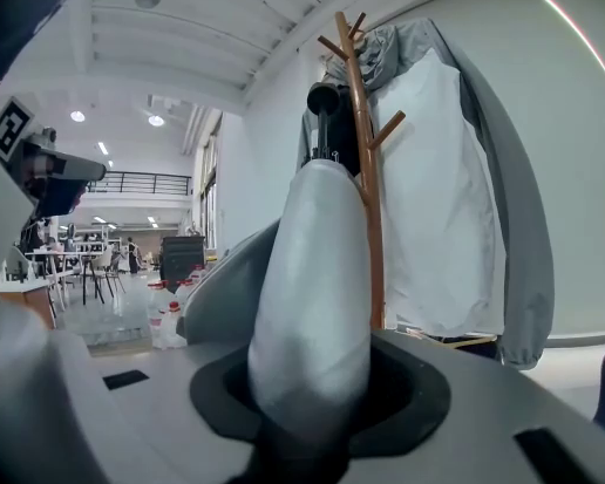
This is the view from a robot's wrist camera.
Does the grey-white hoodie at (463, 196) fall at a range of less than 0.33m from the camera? yep
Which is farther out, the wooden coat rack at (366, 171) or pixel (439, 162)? wooden coat rack at (366, 171)
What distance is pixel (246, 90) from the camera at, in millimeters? 1722
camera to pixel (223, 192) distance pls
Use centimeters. 252
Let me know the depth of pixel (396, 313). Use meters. 0.32
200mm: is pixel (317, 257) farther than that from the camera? nope
